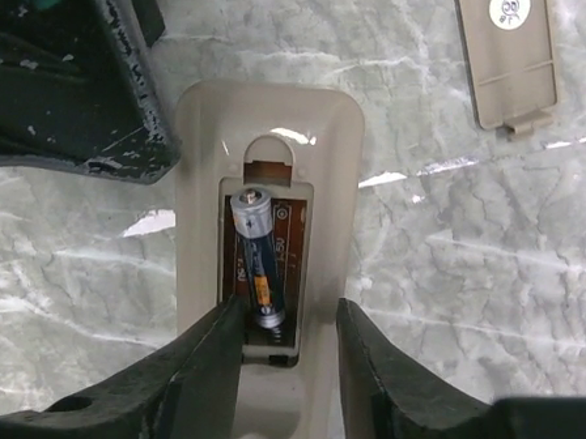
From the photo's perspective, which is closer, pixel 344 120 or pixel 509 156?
pixel 344 120

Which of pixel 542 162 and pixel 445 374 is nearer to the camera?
pixel 542 162

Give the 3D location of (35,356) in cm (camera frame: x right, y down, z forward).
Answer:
(-8.6, 4.6, 17.0)

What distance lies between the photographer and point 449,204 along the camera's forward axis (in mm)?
159

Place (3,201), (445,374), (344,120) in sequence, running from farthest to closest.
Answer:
(445,374) → (3,201) → (344,120)

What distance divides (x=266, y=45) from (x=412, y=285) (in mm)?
87

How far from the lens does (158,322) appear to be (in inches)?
6.62

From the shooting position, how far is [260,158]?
0.430 feet

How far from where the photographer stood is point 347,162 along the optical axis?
0.446 feet

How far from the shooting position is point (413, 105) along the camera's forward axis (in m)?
0.149

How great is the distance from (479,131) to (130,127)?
10.2 centimetres

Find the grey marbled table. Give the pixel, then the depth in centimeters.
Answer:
(557, 331), 17.5 centimeters

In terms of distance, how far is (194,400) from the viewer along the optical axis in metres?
0.090

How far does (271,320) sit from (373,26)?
8.6cm

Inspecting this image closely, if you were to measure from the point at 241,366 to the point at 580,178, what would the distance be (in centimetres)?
11.9

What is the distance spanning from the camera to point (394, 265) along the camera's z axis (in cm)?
16.5

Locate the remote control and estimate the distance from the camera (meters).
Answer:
[271, 133], 0.130 meters

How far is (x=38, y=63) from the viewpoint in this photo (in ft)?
0.263

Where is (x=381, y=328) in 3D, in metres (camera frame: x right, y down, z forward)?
(0.030, 0.037, 0.172)
